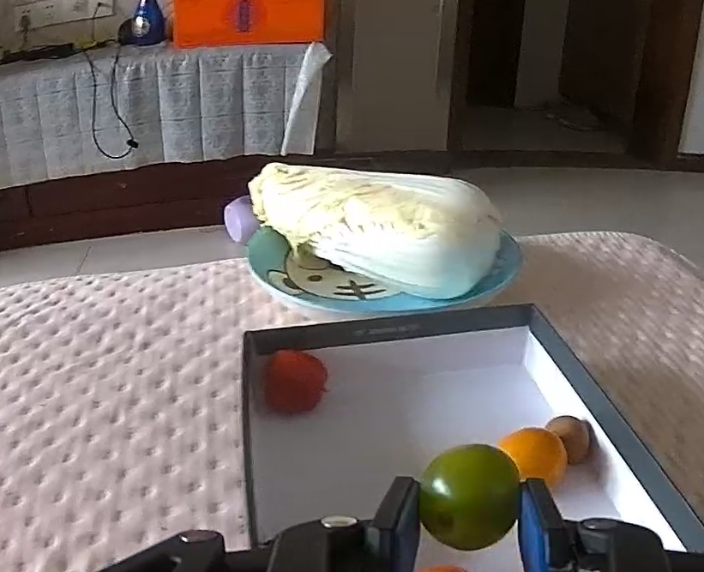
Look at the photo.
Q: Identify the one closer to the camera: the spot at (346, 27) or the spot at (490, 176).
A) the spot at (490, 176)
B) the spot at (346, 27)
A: B
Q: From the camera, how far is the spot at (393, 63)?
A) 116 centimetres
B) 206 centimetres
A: B
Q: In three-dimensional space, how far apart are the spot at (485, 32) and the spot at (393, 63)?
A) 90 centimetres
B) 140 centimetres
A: B
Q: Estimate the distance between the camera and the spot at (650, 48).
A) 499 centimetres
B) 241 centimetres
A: B
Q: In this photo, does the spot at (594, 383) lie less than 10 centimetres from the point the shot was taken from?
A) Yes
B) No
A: B
